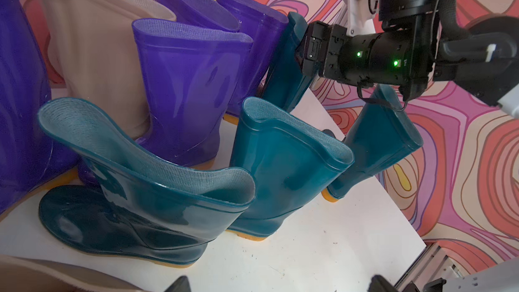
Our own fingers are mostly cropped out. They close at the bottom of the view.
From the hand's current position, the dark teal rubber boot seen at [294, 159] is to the right.
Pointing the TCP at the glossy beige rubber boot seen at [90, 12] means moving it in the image up.
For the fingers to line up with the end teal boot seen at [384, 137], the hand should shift 21.0 cm right.
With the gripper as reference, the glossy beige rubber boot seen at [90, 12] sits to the left.
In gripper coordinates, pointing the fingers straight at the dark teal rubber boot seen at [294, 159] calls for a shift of 2.0 cm right and 3.1 cm down.
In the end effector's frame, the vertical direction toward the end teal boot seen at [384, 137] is down.
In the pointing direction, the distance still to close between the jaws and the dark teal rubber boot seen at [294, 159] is 20.0 cm.
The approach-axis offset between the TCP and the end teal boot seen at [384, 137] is 34.2 cm.
